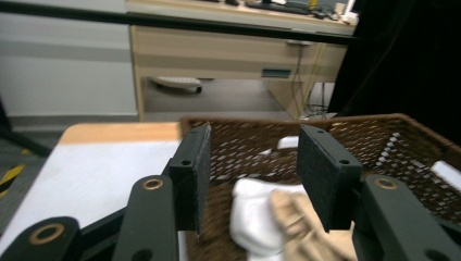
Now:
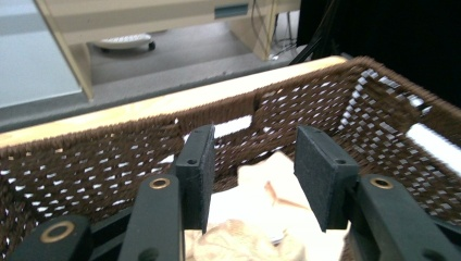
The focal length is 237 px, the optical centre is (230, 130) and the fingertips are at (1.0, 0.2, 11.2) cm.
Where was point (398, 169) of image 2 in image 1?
[424, 195]
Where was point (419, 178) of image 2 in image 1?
[441, 203]
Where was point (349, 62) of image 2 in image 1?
[390, 115]
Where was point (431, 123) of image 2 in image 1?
[449, 160]
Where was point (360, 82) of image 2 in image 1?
[397, 130]
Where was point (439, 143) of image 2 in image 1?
[456, 174]
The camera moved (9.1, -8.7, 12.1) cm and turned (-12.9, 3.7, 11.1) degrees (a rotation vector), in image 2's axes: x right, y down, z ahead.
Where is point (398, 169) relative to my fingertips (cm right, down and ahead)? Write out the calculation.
Match in image 1: (424, 195)
Lens distortion: small
With the camera's turn undone = (424, 195) rotated by (12.9, -3.7, -11.1) degrees = (400, 104)
Shift in y = 104 − 169 = -65 px
Pixels from centre = 104 − 130 = -26 px
Depth = (focal length × move down − pixels from centre × move ahead) / shift = (237 × (-8.7) − (-26) × 12.1) / (-65) = (-2061.9 − (-314.6)) / (-65) = -1747.3 / (-65) = 26.9 cm
Right of the camera ≈ 19.3 cm
Down from the camera ≈ 4.4 cm
From the fingertips = (right, down, depth) − fingertips = (19.3, 4.4, 26.9) − (1.0, 0.2, 11.2) = (18.3, 4.2, 15.7) cm
Between the fingers? no
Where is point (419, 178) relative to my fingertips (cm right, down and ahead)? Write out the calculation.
Match in image 1: (441, 203)
Lens distortion: small
With the camera's turn undone = (441, 203) rotated by (12.9, -3.7, -11.1) degrees = (415, 109)
Shift in y = 109 − 178 = -69 px
Pixels from centre = 109 − 130 = -21 px
Depth = (focal length × move down − pixels from centre × move ahead) / shift = (237 × (-8.7) − (-21) × 12.1) / (-69) = (-2061.9 − (-254.1)) / (-69) = -1807.8 / (-69) = 26.2 cm
Right of the camera ≈ 21.1 cm
Down from the camera ≈ 5.4 cm
From the fingertips = (right, down, depth) − fingertips = (21.1, 5.4, 26.2) − (1.0, 0.2, 11.2) = (20.1, 5.2, 15.0) cm
Between the fingers? no
